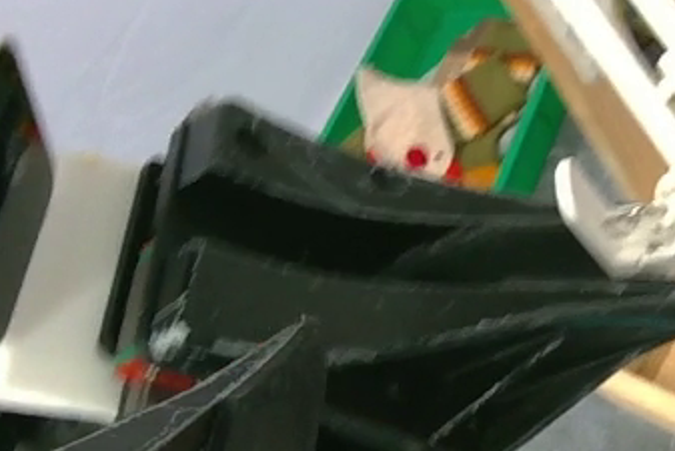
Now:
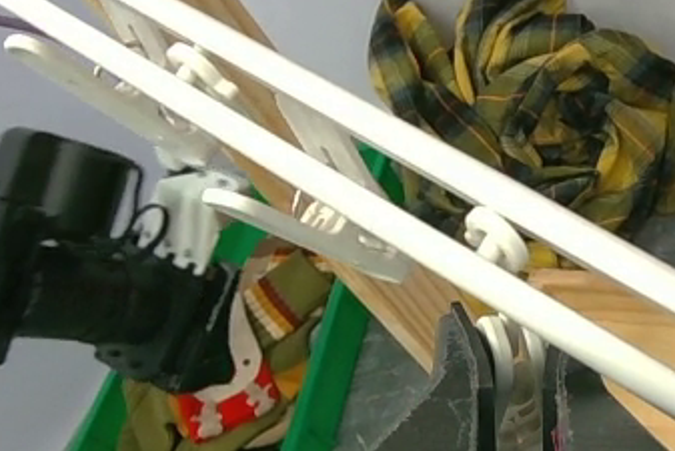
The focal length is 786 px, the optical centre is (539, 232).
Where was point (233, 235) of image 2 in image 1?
[432, 28]
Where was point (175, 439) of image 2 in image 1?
hidden
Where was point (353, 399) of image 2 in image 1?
hidden
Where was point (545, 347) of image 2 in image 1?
moved
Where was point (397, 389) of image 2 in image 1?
hidden
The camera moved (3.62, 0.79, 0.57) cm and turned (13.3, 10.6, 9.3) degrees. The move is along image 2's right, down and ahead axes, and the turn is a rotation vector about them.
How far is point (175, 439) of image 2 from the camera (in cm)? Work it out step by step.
In image 1: hidden, so can't triangulate
Depth ≈ 66.3 cm
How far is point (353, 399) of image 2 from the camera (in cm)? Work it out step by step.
In image 1: hidden, so can't triangulate
Depth ≈ 67.1 cm
